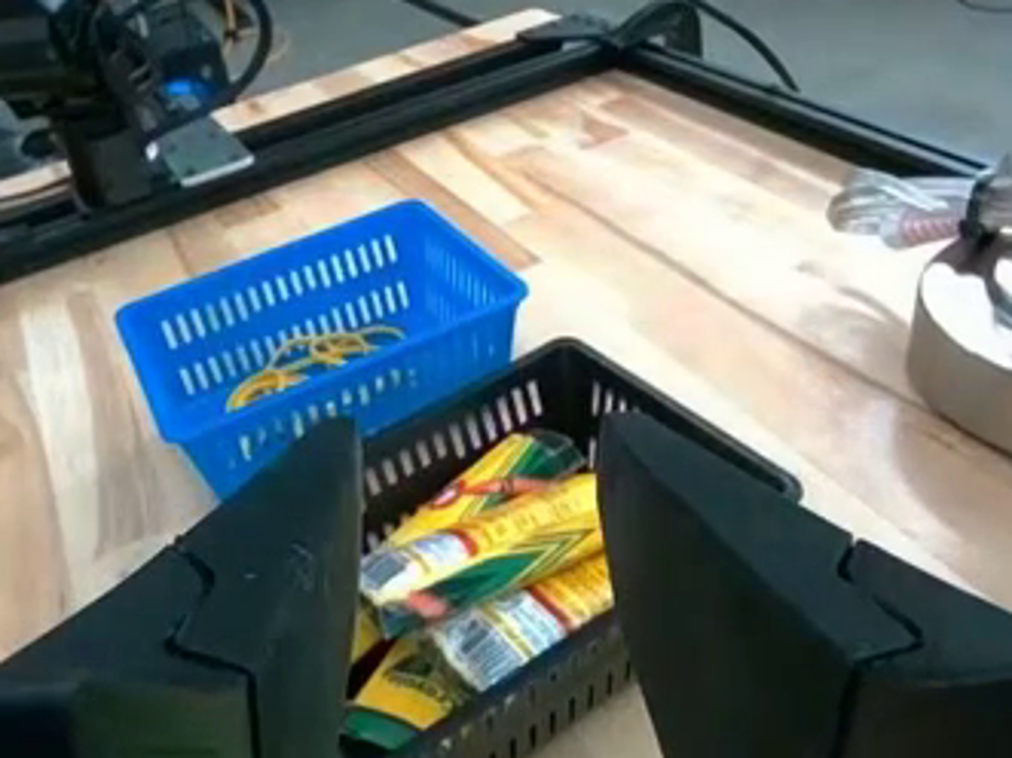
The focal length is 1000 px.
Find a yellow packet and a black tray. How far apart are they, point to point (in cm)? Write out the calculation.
Yellow packet: pixel (414, 692), depth ≈ 29.2 cm
Black tray: pixel (564, 386), depth ≈ 36.7 cm
Difference in the image plane ≈ 10.0 cm
Depth difference = 36.7 - 29.2 = 7.5 cm
Total distance = √(difference in the image plane² + depth difference²) = √(10.0² + 7.5²) = 12.5 cm
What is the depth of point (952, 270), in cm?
39.0
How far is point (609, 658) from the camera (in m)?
0.284
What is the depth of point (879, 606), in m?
0.064
